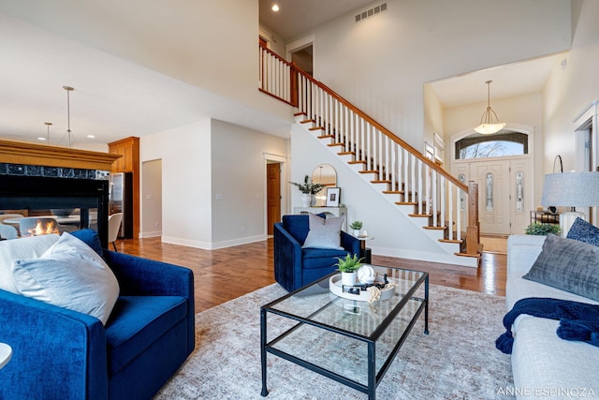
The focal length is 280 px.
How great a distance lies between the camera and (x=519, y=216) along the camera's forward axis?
6914mm

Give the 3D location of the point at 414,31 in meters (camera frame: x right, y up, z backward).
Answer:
(2.20, 3.23, -5.28)

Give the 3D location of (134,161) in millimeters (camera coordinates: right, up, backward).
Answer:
(-4197, 975, -6992)

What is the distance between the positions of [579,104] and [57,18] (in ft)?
19.5

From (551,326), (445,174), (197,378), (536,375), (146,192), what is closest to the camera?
(536,375)

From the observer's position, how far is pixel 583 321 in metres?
1.16

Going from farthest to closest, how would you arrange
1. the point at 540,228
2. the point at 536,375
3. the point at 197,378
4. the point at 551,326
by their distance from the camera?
the point at 540,228
the point at 197,378
the point at 551,326
the point at 536,375

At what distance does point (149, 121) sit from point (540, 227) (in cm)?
650

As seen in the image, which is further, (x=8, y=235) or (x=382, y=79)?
(x=382, y=79)

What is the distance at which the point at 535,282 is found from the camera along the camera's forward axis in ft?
5.89

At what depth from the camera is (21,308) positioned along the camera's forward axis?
1065 mm

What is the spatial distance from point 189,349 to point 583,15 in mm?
5487

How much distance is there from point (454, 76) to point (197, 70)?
435cm

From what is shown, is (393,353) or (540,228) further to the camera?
(540,228)

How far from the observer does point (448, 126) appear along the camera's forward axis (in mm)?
7590

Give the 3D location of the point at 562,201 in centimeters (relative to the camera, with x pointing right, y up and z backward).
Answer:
(186, -1, -195)

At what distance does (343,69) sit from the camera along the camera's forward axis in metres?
6.23

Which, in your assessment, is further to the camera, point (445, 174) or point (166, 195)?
point (166, 195)

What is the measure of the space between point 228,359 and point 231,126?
4918mm

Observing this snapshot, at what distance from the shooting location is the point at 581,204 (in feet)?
6.10

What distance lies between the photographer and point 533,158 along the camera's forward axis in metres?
6.63

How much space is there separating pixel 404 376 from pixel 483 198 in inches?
289

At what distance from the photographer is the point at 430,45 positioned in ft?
16.8
